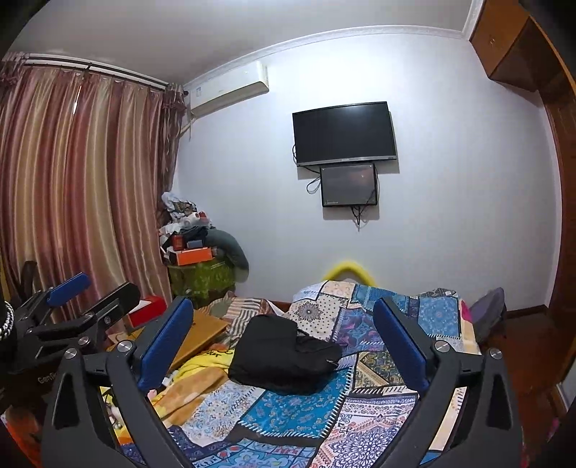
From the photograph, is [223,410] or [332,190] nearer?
[223,410]

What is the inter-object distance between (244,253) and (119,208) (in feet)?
3.744

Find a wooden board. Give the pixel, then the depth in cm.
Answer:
[202, 334], 82.0 cm

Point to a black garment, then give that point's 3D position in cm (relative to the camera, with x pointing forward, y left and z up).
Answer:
[281, 356], at (51.9, 0.0, -30.8)

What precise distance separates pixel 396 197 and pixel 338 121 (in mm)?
670

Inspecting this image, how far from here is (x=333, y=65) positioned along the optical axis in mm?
1324

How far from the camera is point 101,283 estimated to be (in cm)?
120.8

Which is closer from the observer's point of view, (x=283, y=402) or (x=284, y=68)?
(x=283, y=402)

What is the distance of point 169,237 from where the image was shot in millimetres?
1729

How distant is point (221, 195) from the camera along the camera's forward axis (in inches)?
75.27

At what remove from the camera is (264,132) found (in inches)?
65.35

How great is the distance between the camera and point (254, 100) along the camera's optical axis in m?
1.642

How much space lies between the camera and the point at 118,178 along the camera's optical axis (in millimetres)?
1406

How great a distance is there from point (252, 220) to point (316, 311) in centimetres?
118.4

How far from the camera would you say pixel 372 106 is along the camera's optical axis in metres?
1.248

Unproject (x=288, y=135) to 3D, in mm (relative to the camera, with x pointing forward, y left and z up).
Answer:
(1588, -53, 791)

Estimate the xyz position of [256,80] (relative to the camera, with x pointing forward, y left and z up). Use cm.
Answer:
(146.8, 20.5, 128.5)

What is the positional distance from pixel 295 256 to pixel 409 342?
1656mm

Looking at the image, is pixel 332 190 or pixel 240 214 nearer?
pixel 332 190
